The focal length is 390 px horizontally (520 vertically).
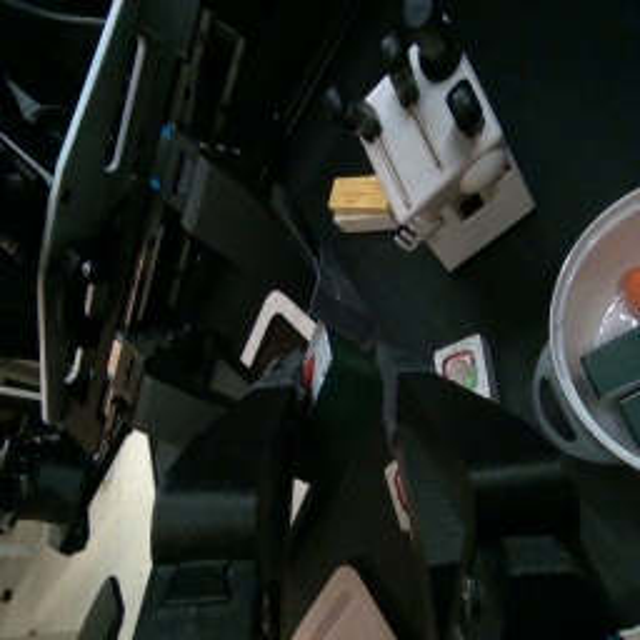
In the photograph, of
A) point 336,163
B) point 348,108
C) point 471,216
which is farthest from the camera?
point 336,163

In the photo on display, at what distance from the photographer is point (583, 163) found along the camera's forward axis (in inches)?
11.97

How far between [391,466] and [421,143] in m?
0.185

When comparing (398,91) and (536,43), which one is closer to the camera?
(398,91)

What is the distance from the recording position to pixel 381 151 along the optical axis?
26.5cm

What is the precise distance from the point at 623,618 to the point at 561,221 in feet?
0.665

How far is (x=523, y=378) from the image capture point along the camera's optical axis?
0.290 metres

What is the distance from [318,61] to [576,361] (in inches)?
19.81

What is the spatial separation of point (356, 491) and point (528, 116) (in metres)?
0.297

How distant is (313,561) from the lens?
370mm

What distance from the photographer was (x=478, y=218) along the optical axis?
314 mm

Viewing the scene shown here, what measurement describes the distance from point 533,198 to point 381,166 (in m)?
0.146

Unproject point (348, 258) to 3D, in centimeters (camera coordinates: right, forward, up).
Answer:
(3.1, 45.3, 5.1)

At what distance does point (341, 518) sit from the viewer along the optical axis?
1.190ft

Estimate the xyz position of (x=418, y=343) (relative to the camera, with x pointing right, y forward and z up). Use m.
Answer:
(0.088, 0.359, -0.018)

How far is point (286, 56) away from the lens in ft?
2.000

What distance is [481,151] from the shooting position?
0.238 meters

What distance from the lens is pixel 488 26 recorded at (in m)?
0.408

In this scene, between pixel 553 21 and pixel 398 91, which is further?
pixel 553 21

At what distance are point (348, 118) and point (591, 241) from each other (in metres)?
0.155

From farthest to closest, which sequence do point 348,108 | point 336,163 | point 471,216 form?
point 336,163
point 471,216
point 348,108

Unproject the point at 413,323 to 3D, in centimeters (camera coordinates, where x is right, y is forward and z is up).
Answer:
(8.6, 36.9, -0.4)
